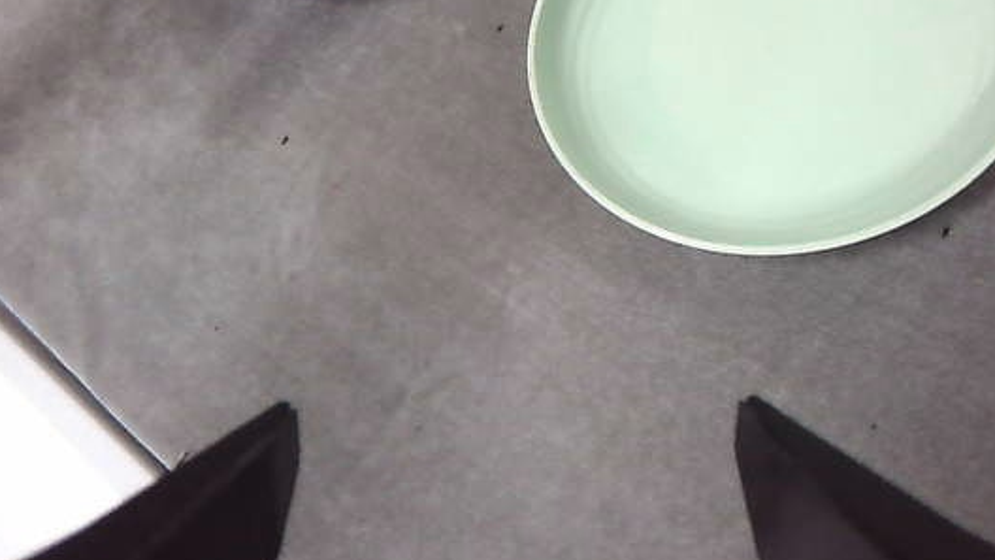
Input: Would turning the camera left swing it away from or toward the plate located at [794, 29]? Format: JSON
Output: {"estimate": "away from"}
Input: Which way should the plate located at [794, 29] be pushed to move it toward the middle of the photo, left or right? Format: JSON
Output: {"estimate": "left"}
